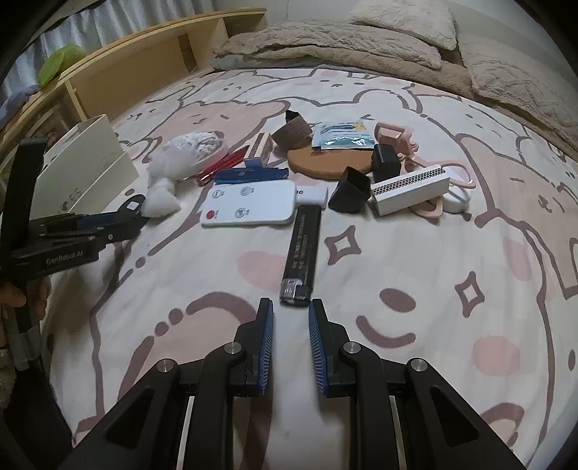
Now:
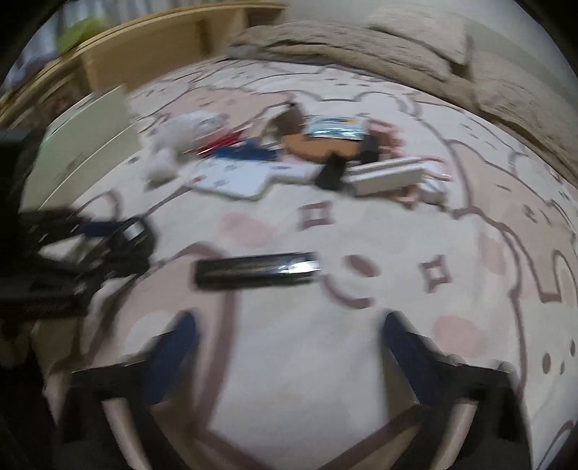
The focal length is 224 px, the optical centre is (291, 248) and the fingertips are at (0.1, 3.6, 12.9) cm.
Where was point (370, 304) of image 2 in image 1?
[411, 340]
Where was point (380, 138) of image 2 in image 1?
[396, 146]
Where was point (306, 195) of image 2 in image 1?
[327, 221]
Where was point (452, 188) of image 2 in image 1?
[473, 193]
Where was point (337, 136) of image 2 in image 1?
[347, 146]
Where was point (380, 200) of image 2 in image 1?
[404, 217]
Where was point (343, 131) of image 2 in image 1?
[352, 139]
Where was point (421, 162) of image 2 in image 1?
[444, 171]
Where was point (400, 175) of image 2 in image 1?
[427, 188]
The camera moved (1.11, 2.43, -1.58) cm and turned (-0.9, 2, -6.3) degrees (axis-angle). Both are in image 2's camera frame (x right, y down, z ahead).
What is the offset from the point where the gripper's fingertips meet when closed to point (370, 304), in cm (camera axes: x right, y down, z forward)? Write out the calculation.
Same point in image 1: (411, 340)
Lens distortion: too large to triangulate
Estimated depth ≈ 12.5 cm
Right of the camera ≈ 4.7 cm
Down from the camera ≈ 3.3 cm
From the fingertips = (right, down, depth) − fingertips = (4.7, 3.3, 12.5) − (0.1, 3.6, 12.9) = (4.6, -0.3, -0.4) cm
Would closing now pinch that exact spot? maybe
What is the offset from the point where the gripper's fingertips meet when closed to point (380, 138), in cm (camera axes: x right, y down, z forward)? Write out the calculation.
Same point in image 1: (396, 146)
Lens distortion: too large to triangulate
Estimated depth ≈ 20.4 cm
Right of the camera ≈ 9.5 cm
Down from the camera ≈ -11.8 cm
From the fingertips = (right, down, depth) − fingertips = (9.5, -11.8, 20.4) − (0.1, 3.6, 12.9) = (9.4, -15.4, 7.5) cm
Would closing now pinch that exact spot? no
